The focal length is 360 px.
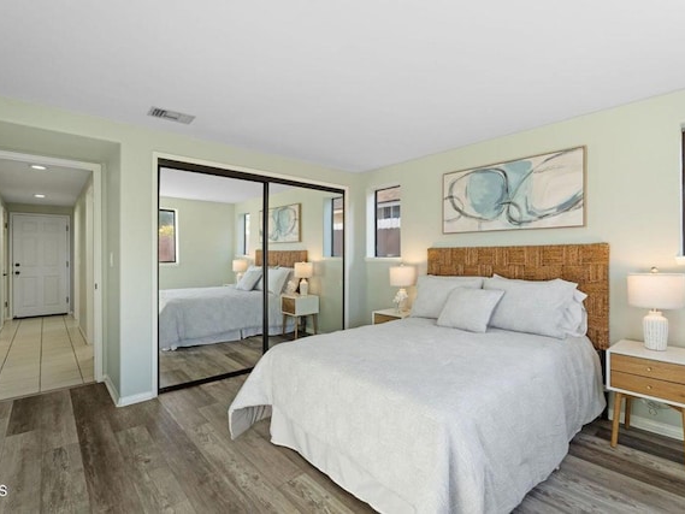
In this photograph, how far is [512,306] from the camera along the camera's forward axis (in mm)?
2761

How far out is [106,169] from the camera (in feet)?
11.6

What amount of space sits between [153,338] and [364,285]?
260 cm

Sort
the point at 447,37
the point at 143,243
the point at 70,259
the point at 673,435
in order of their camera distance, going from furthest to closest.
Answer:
the point at 70,259 > the point at 143,243 > the point at 673,435 > the point at 447,37

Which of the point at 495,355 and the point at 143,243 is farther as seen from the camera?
the point at 143,243

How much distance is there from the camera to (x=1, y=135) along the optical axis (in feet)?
8.88

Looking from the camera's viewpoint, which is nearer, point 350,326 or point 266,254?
point 266,254

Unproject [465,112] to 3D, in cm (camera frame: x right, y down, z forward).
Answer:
(95, -112, 280)

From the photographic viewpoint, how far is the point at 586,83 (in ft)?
7.65

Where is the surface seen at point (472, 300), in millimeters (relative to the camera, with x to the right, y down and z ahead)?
(1021, 341, 2834)

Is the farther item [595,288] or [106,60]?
[595,288]

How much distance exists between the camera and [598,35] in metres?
1.83

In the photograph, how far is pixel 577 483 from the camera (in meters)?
1.96

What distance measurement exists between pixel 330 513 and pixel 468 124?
292 centimetres

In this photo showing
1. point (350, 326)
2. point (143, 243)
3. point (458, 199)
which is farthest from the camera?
point (350, 326)

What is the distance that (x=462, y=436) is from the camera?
141 centimetres

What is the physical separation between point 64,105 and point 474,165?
11.3 feet

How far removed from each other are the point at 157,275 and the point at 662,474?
3.76 metres

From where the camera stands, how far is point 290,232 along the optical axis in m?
4.15

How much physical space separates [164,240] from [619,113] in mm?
3815

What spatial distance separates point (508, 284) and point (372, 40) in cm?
211

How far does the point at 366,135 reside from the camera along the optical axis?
332 cm

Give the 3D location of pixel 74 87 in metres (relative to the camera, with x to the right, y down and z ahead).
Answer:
(-1.75, -1.11, 2.34)
